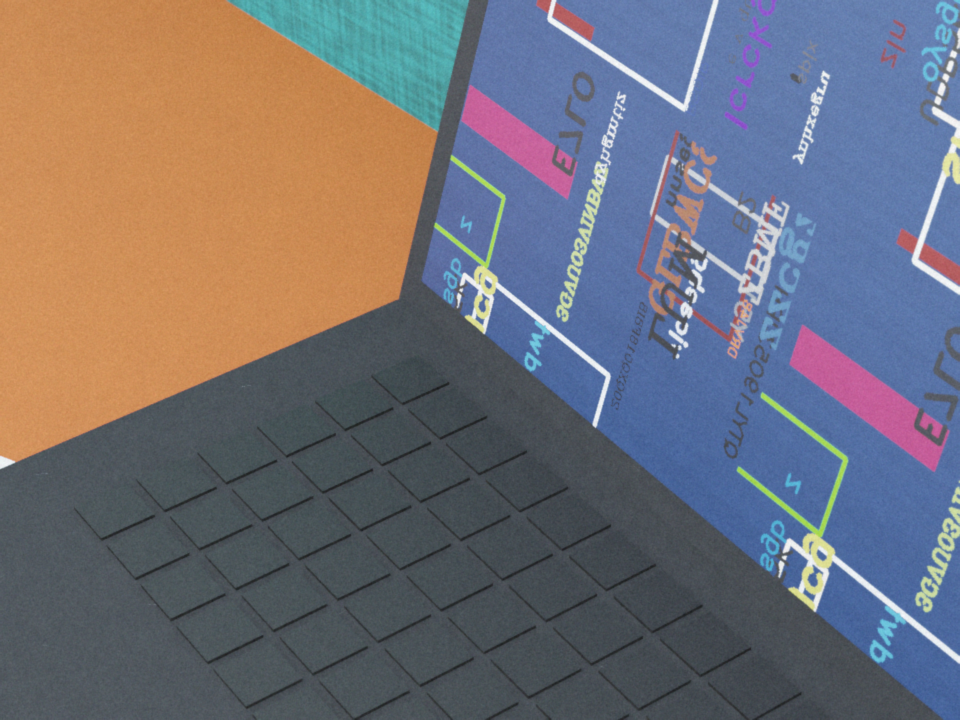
Between point [952, 144] and point [387, 561], the nearer to the camera turns out to be point [952, 144].
The straight-line distance between point [821, 112] and point [387, 561] is 0.162 meters.
Measured in 3D, the distance from point [599, 234] to point [952, 144] is 0.126 meters.
The real-world distance between point [497, 428] and point [221, 599] is approximately 0.096 meters.
The estimated depth of point [221, 599] from the camera is 0.603 meters.
